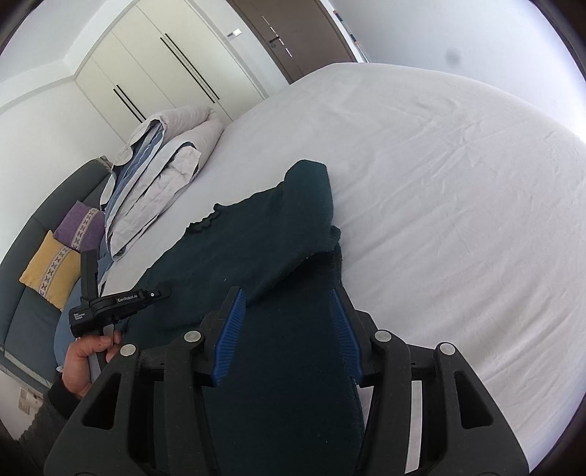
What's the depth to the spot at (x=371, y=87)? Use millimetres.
Roughly 474mm.
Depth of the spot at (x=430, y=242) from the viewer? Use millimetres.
Roughly 173mm.
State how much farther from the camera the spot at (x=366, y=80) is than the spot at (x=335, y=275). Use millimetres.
Roughly 328mm.
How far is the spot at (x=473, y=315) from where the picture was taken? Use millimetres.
Roughly 115mm.
